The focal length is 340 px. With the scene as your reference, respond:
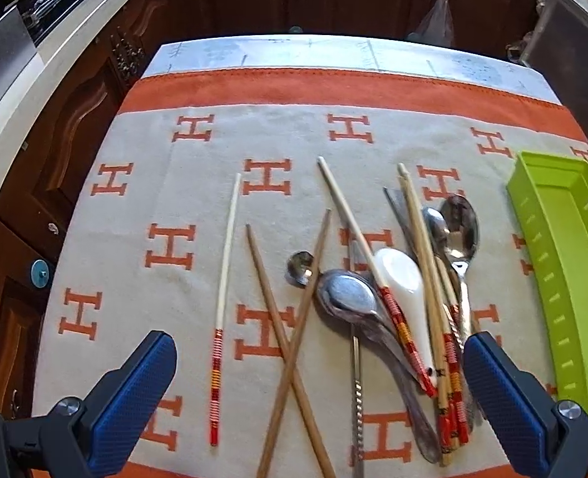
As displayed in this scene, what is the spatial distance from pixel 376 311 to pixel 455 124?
26.3 centimetres

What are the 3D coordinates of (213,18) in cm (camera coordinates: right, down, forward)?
(-24.6, -64.6, 83.7)

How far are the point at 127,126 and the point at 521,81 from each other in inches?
23.36

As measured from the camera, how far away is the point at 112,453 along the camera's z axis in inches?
2.57

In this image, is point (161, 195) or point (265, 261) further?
point (161, 195)

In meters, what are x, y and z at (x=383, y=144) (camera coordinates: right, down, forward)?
(0.094, -0.100, 0.345)

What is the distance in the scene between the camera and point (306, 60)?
0.428m

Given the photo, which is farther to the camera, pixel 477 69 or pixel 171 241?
pixel 477 69

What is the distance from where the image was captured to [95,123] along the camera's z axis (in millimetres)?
481

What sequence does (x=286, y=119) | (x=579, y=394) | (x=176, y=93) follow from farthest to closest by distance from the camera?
(x=176, y=93), (x=286, y=119), (x=579, y=394)

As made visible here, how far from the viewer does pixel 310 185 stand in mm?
321

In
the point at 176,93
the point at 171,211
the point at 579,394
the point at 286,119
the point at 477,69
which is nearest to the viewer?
the point at 579,394

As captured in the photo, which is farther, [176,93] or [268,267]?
[176,93]

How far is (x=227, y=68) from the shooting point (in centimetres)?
42.2

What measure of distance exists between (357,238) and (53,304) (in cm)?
29.5

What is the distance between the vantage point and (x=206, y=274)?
28.0 cm

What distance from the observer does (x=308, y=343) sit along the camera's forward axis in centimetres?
25.2

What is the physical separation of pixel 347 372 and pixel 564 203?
31.3cm

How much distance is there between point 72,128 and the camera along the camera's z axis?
1.381ft

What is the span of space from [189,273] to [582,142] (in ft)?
1.793

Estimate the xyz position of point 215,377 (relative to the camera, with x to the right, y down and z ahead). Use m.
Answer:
(-0.060, 0.103, 0.238)

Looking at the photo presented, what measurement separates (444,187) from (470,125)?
116 mm

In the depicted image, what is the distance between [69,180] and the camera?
0.425m
